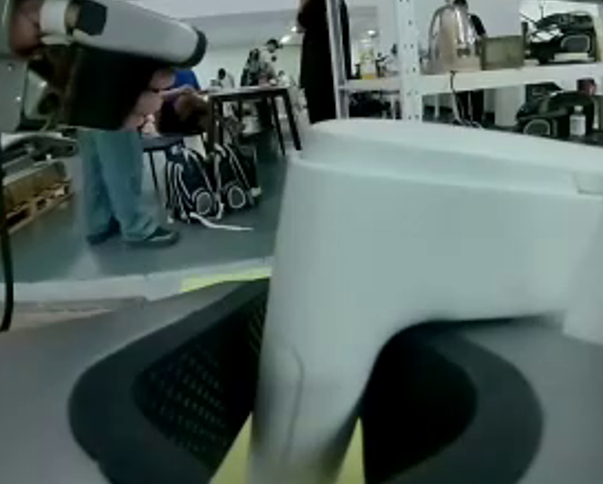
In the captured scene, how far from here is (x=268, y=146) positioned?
318.5 cm

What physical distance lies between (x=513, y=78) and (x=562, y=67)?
26.6cm

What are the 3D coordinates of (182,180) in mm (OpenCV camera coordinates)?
(-694, -331, 1880)

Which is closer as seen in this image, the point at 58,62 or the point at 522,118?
the point at 58,62

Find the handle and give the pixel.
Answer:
[321, 272]

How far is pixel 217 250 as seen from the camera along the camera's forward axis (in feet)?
5.490

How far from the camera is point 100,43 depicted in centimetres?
15.7

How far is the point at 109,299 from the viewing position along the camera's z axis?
148.2 centimetres

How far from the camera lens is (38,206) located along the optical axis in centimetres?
229.0

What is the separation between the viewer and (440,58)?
2.603 ft

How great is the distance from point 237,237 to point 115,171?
0.709m

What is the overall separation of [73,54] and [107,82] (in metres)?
0.032

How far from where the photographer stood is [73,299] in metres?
1.469

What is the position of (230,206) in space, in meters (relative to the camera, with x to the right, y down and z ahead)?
(-0.430, -0.203, 2.036)

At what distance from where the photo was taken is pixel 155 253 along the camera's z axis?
1.687 m

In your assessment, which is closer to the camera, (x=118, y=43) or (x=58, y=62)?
(x=118, y=43)

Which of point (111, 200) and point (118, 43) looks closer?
point (118, 43)

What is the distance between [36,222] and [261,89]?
1951mm
